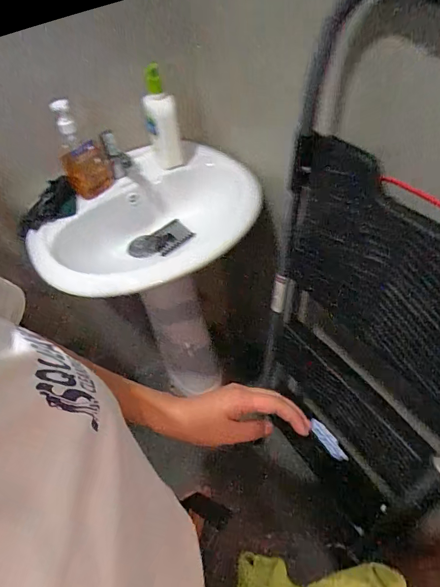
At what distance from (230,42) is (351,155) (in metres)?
0.219

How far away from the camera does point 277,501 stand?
94.5 centimetres

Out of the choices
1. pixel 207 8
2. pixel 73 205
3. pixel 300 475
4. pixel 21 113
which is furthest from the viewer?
pixel 300 475

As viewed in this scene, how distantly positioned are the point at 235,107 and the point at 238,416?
558 mm

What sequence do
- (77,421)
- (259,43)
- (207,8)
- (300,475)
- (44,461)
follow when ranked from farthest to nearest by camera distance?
(300,475) > (207,8) > (259,43) > (77,421) > (44,461)

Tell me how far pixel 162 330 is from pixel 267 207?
1.517ft

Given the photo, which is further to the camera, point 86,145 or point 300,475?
point 300,475

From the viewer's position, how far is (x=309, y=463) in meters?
0.931

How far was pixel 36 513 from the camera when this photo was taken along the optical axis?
185 millimetres

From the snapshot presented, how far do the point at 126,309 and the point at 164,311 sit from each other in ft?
0.340

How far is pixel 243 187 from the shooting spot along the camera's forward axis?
2.721 feet

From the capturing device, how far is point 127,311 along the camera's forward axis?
1.057 metres

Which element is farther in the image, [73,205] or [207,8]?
[73,205]

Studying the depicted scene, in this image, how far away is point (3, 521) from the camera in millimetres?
171

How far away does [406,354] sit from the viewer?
0.577 meters

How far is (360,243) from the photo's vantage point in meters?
0.598

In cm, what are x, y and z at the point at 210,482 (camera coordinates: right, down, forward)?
(-2.5, 48.9, 99.9)

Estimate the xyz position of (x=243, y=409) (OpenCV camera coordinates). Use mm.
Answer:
(24, 120, 398)

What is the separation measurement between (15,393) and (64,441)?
39mm

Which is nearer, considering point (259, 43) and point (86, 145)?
point (259, 43)

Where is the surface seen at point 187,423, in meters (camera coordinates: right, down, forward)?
(-0.034, 0.134, 0.399)

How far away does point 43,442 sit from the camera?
20.9 centimetres

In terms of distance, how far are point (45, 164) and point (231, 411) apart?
0.684m
